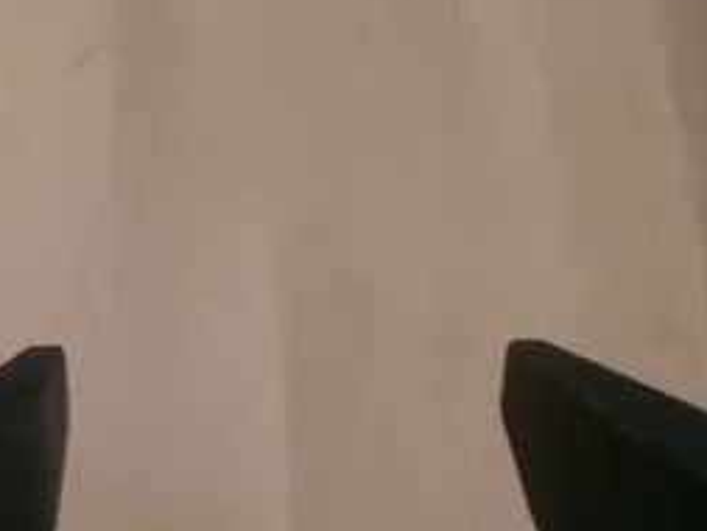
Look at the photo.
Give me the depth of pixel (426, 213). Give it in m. 0.285
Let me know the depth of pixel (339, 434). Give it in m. 0.260
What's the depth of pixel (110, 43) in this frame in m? 0.268
